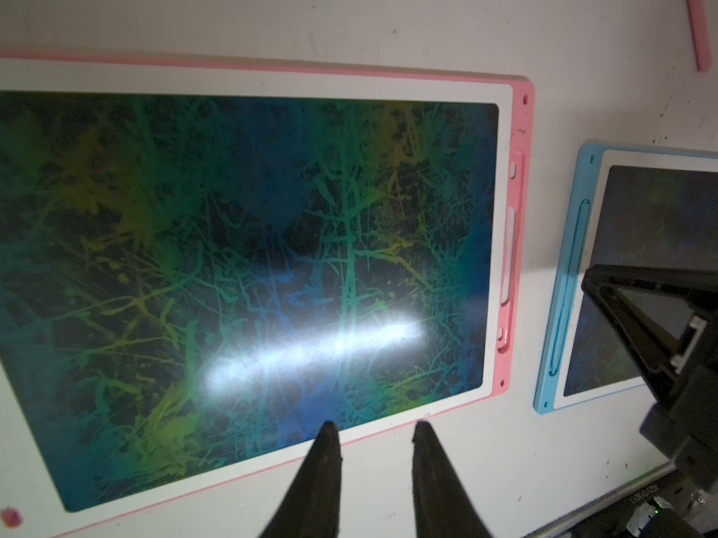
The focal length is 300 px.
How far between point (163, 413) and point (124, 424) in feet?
0.052

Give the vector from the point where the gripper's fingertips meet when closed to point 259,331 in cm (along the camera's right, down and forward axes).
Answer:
(-5.5, -2.0, 5.9)

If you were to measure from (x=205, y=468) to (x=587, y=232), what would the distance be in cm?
27.2

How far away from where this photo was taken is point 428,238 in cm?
16.8

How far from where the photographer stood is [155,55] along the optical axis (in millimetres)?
118

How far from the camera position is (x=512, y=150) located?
17.0 centimetres

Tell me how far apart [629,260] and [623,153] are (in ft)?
0.253

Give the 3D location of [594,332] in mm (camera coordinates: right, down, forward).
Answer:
(187, 47, 227)

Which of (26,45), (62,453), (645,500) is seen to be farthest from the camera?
(645,500)

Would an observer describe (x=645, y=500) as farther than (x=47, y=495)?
Yes

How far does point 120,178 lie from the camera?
12.4 centimetres

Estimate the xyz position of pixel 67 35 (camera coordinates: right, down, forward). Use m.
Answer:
(-0.101, -0.077, 0.111)

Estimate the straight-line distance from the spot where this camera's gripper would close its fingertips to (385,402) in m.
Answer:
0.097

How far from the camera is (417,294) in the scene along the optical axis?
17.5 centimetres

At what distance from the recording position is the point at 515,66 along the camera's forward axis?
15.8 cm

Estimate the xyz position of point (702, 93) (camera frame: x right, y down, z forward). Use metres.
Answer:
(0.251, -0.120, 0.203)

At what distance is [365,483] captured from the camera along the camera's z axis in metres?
0.202

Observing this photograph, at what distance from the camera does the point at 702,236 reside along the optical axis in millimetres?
236

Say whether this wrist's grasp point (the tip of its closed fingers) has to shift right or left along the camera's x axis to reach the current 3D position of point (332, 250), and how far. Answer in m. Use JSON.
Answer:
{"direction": "left", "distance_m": 0.019}

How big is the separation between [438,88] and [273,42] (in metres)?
0.079

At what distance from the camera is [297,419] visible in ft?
0.567

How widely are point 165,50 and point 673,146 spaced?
321mm

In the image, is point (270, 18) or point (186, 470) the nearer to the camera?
point (270, 18)

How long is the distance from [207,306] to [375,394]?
0.105 meters

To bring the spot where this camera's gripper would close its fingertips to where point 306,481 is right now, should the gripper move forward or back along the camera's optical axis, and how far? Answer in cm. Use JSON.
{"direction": "back", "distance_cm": 2.4}

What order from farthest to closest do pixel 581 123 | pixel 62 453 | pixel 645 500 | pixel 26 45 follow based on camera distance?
pixel 645 500 > pixel 581 123 > pixel 62 453 > pixel 26 45

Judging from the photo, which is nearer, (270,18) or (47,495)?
(270,18)
